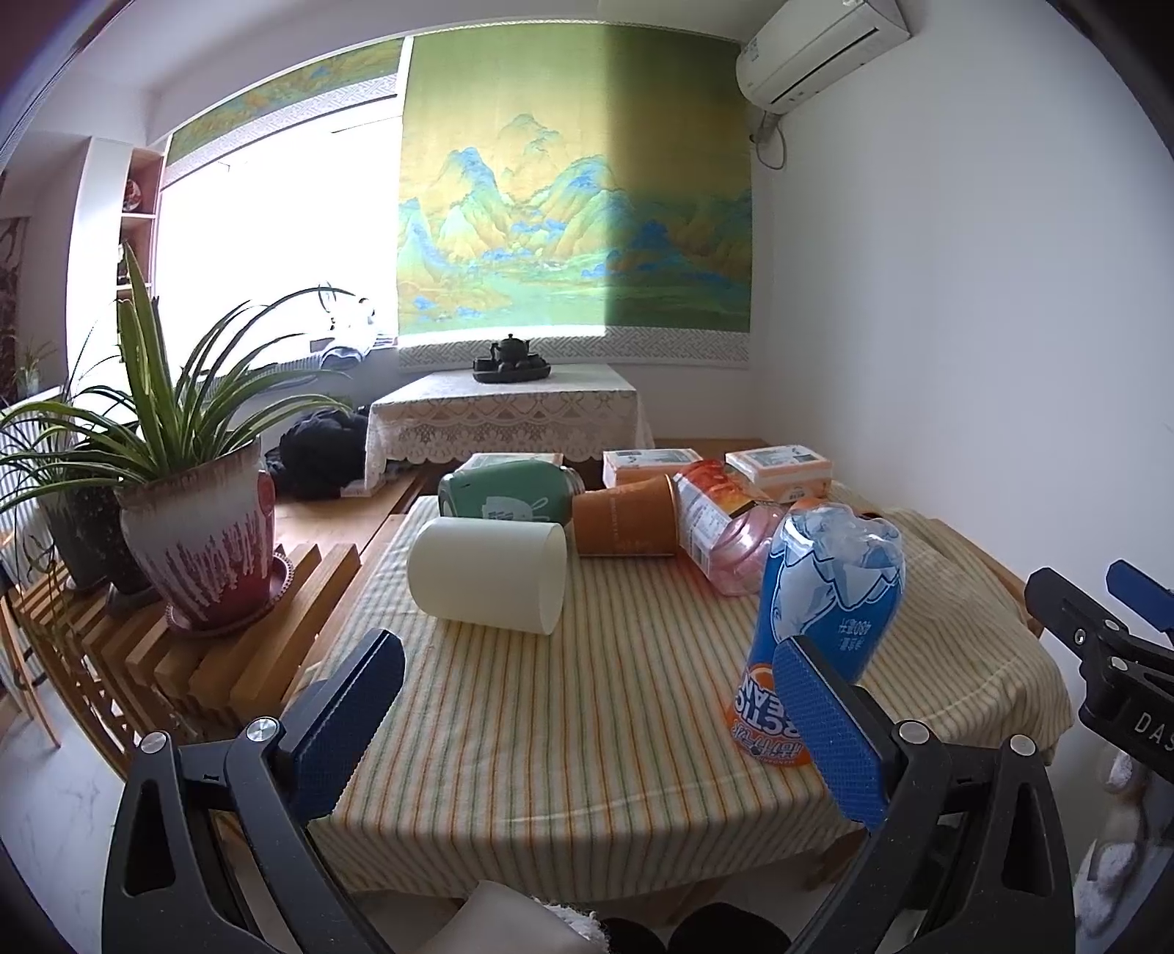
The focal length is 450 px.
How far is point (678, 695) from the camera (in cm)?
23.9
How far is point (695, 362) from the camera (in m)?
1.768
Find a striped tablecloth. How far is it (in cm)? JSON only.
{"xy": [558, 720], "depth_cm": 22.3}
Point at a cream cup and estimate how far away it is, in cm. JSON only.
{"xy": [489, 573], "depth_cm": 26.3}
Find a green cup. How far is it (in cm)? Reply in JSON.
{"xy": [507, 498], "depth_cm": 36.0}
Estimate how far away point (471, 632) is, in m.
0.291
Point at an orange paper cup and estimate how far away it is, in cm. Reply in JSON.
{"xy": [626, 514], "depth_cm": 36.0}
